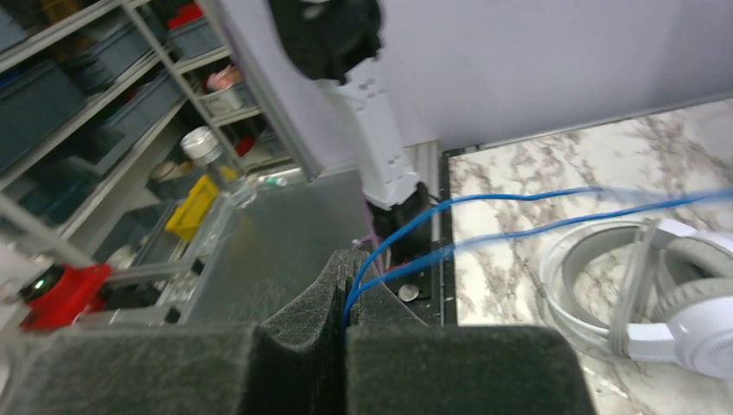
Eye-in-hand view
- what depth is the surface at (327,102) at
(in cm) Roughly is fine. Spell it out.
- Seventy-seven centimetres
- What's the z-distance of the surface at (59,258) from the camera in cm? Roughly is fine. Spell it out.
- One hundred sixty-nine centimetres
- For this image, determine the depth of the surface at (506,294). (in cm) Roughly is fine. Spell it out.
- Fifty-one centimetres
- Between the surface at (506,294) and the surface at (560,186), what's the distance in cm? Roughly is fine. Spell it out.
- Twenty-two centimetres
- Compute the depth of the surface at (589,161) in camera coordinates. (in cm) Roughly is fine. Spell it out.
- Sixty-two centimetres
